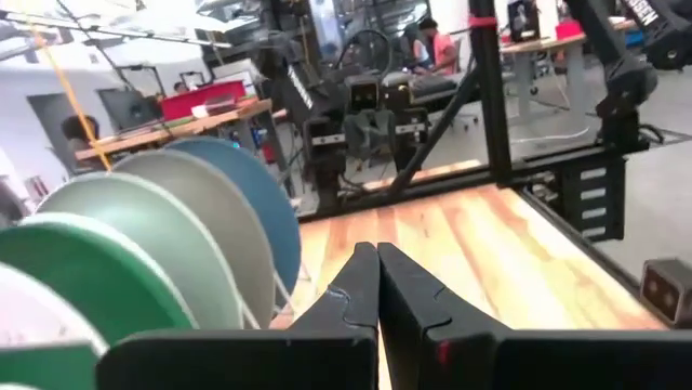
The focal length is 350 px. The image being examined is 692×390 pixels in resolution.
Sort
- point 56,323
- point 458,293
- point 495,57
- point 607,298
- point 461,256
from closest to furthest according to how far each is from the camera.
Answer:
point 56,323, point 607,298, point 458,293, point 461,256, point 495,57

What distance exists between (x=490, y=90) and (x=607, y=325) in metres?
0.456

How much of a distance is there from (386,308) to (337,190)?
2.274ft

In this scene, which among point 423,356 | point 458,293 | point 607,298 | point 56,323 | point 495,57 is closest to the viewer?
point 423,356

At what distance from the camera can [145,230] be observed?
262 millimetres

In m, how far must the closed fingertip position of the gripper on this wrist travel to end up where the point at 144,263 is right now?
0.199

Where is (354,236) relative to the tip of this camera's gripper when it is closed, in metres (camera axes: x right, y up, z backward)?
(0.000, -0.056, -0.585)

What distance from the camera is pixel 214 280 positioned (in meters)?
0.281

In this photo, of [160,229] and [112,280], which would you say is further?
[160,229]

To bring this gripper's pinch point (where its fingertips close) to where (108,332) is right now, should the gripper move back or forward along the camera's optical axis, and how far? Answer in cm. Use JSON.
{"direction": "forward", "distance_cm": 10.4}

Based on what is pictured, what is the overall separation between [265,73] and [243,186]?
1.345 ft

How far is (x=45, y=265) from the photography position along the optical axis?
0.221m

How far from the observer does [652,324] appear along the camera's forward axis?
1.110ft

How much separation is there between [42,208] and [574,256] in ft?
1.925

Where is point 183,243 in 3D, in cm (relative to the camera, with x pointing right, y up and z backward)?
(-13.0, -3.5, -27.4)

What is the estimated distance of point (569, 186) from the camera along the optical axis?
717 millimetres

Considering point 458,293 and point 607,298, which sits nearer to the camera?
point 607,298

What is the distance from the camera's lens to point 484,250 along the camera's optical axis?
532 millimetres

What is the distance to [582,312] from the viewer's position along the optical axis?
1.225ft

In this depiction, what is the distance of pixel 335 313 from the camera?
0.205 ft

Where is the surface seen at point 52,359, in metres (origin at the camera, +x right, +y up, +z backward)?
(-0.177, -0.096, -0.207)

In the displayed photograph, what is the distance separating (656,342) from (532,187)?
782mm

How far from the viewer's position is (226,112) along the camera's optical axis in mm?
2595

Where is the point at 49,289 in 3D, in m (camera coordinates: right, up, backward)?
(-0.175, -0.053, -0.202)

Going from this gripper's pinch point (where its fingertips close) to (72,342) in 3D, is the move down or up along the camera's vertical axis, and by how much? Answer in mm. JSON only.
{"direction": "down", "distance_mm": 64}

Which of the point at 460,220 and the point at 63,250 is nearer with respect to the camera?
the point at 63,250

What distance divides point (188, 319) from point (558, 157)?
756mm
